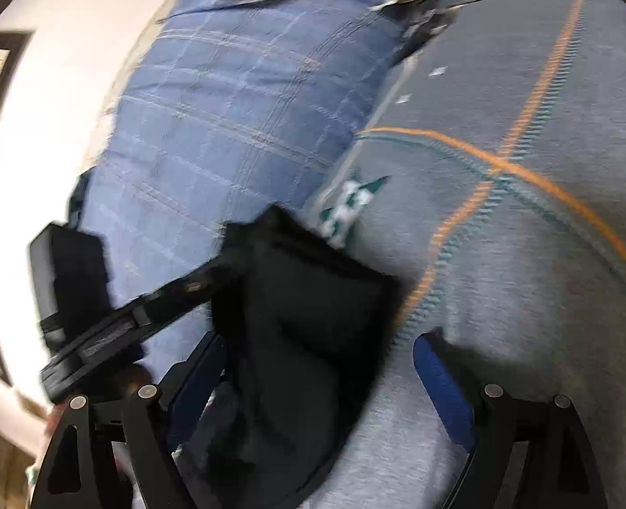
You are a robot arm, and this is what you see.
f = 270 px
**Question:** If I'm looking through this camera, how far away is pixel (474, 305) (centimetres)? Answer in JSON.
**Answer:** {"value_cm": 10.1}

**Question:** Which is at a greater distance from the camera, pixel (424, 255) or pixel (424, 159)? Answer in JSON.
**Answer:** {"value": "pixel (424, 159)"}

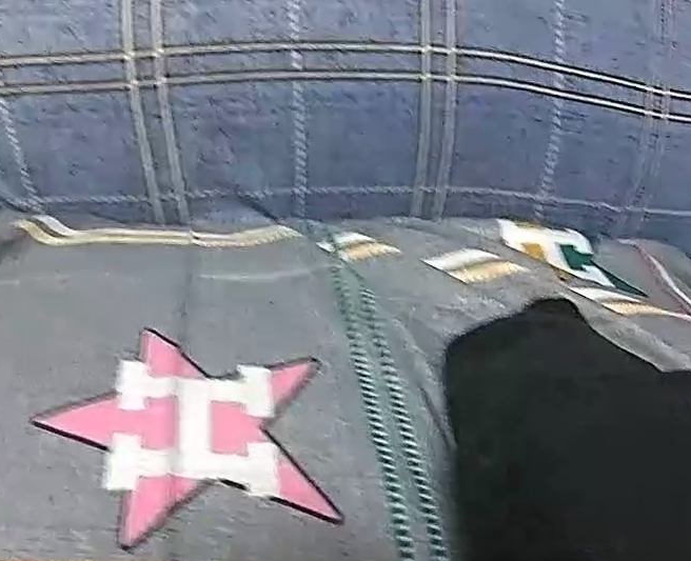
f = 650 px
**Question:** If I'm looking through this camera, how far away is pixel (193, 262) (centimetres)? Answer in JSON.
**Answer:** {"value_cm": 30.5}

